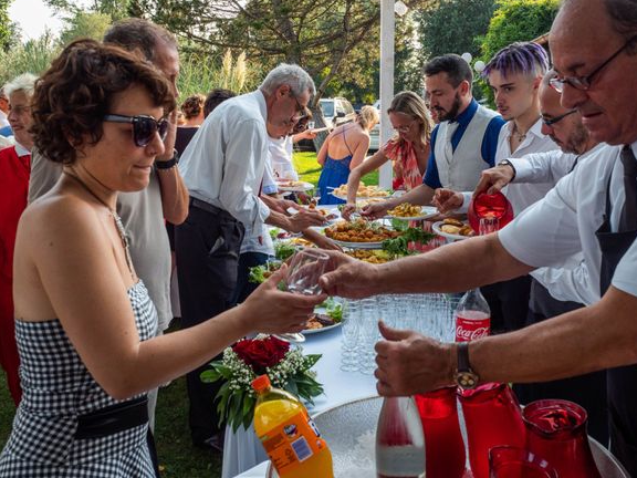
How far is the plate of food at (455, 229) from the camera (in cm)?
374.8
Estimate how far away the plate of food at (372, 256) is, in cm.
369.7
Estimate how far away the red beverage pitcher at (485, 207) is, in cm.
289.8
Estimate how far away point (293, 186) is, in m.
6.09
